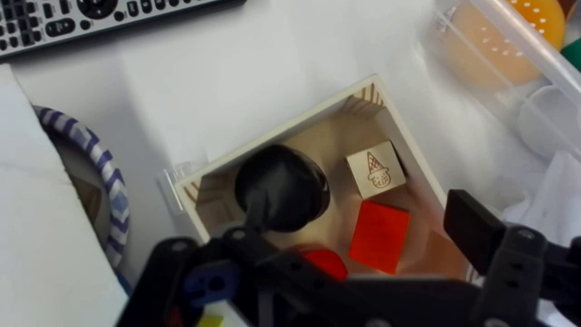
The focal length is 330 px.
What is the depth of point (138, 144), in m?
0.242
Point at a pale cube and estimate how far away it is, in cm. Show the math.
Location: (376, 169)
Opposite edges: (353, 179), (399, 160)
Size in the image = √((399 - 353)² + (179 - 160)²) = 50 px
Actual size ≈ 3.1 cm
Distance from the camera = focal length × actual size / size in the image = 330 × 3.1 / 50 = 20.5 cm
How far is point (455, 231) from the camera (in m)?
0.150
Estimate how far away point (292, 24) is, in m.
0.239
